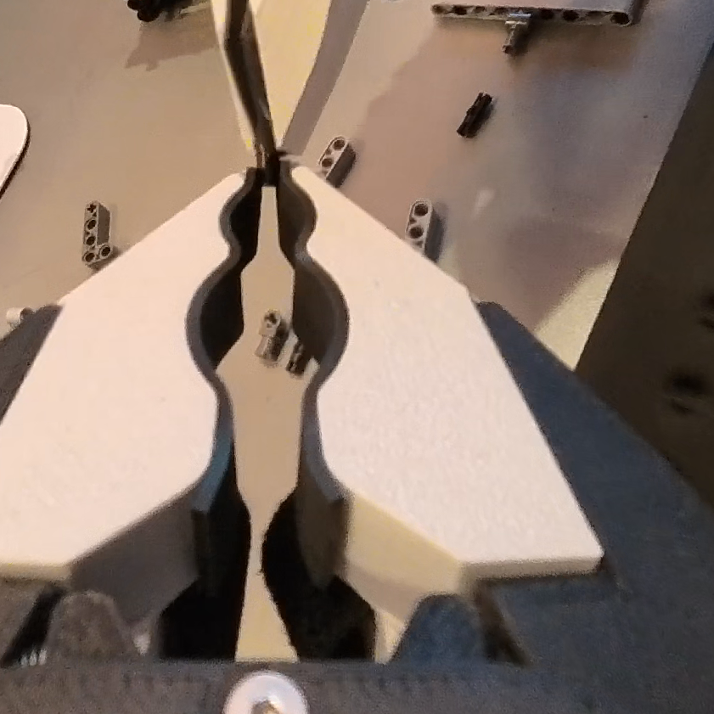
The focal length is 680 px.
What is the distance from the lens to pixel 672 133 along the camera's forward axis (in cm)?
21.0

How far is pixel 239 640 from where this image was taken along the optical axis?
20.5cm

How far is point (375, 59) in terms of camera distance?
0.845 feet

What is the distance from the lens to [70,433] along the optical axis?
75 mm

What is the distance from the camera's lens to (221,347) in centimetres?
10.3

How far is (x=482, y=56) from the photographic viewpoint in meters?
0.241

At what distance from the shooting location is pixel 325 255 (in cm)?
10.4

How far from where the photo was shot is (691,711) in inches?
2.45

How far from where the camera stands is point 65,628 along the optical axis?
6.0 cm
